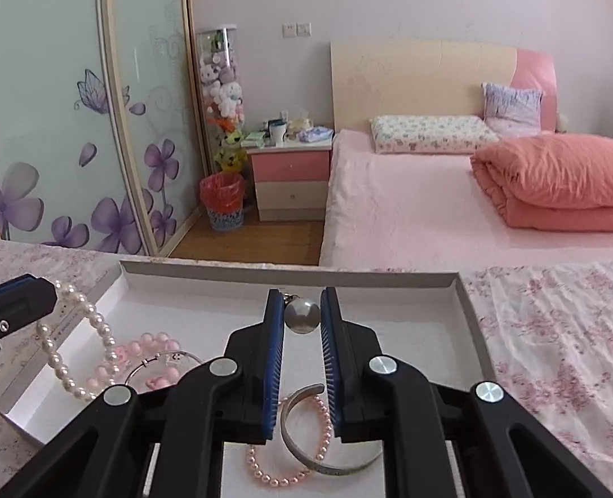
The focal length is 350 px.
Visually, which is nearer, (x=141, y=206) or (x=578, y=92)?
(x=141, y=206)

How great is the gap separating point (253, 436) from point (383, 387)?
31 mm

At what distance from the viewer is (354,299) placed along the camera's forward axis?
293mm

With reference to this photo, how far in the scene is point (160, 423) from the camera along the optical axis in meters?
0.07

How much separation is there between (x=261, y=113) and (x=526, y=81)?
5.618ft

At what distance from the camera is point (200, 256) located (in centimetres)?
176.7

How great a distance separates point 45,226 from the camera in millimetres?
958

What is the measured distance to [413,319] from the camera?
276 mm

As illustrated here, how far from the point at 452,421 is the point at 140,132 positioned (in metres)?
1.74

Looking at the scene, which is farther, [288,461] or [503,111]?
[503,111]

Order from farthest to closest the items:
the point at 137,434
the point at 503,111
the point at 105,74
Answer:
the point at 503,111, the point at 105,74, the point at 137,434

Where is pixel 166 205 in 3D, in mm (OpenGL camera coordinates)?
(-760, 223, -1774)

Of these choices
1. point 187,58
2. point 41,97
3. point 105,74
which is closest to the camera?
point 41,97

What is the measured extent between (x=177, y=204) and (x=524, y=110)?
2.11 meters

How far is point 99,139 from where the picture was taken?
47.68 inches

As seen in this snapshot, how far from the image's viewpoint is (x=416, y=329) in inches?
10.48

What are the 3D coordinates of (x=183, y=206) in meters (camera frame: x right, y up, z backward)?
(-0.730, 0.243, -1.966)

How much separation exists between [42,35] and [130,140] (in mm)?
678

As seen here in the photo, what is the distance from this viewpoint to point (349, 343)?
9.3 centimetres

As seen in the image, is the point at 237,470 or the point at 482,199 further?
the point at 482,199

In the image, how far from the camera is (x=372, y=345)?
9.2 centimetres

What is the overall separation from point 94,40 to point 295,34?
118.6cm

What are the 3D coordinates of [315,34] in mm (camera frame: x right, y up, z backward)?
(59, 1263, -1776)
